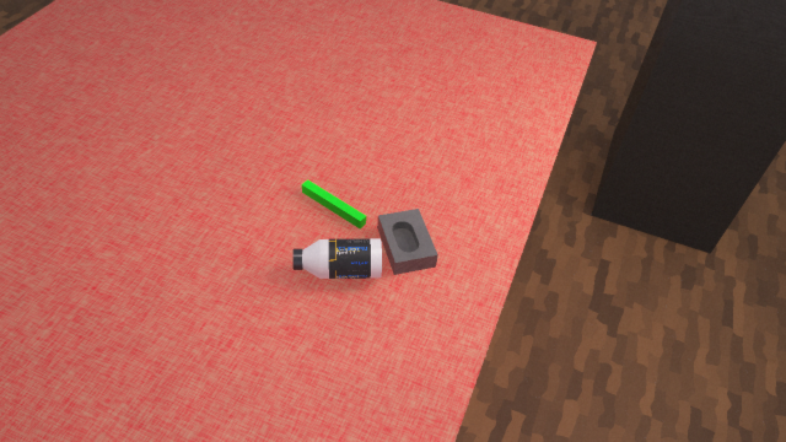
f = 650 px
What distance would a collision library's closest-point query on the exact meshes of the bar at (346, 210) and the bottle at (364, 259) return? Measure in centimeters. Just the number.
5
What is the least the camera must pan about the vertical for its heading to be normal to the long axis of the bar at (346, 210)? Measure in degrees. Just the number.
37
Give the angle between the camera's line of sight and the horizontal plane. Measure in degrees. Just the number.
48
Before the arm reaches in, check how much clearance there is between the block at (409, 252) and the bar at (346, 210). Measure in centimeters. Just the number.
2
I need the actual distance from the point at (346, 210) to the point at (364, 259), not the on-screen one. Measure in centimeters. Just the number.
13
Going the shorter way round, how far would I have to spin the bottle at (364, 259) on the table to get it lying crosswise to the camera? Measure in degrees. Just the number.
4
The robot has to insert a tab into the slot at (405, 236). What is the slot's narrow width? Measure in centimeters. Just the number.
3
